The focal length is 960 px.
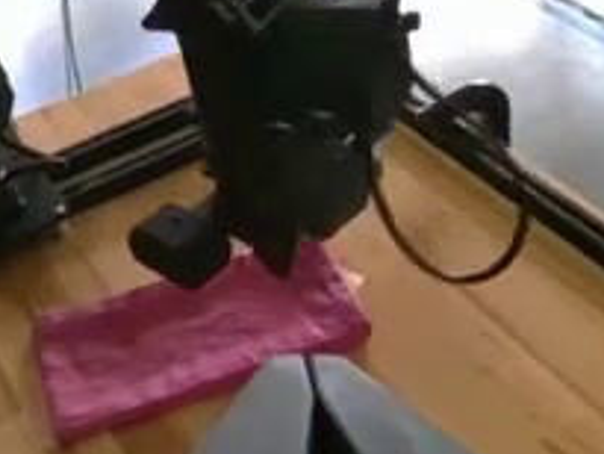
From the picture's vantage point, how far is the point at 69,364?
0.69 m

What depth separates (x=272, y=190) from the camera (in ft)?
1.92

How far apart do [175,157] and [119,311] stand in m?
0.20

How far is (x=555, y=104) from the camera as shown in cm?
239.6

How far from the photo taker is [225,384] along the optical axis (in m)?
0.67

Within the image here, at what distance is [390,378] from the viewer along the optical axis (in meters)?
0.66

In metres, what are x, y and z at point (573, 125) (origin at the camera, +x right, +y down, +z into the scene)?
(0.634, -0.240, 2.322)

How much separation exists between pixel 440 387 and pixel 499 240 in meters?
0.15

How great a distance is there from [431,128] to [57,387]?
15.62 inches

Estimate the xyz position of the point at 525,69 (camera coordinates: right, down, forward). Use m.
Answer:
(0.575, -0.410, 2.546)

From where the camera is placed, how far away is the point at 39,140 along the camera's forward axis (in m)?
0.92

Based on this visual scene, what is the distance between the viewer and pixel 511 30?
270.5 cm

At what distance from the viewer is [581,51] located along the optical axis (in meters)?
2.58

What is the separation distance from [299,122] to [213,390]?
0.720 ft

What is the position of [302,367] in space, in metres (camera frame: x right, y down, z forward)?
(0.000, 0.015, 0.103)

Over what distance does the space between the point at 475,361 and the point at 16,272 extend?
0.38m

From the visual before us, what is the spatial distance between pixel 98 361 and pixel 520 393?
294 mm

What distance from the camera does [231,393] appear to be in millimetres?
664
